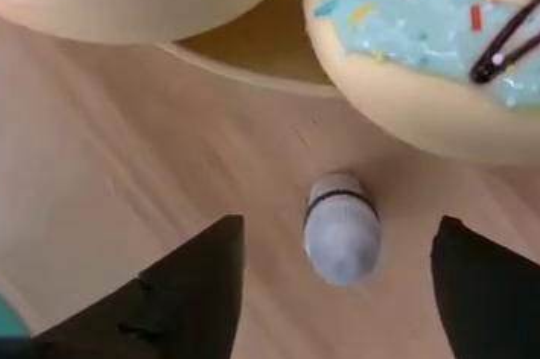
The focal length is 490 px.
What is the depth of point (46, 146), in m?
0.142
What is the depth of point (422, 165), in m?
0.139
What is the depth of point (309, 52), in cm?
11.1
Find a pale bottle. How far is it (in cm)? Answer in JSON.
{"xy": [341, 225], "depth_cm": 10.5}
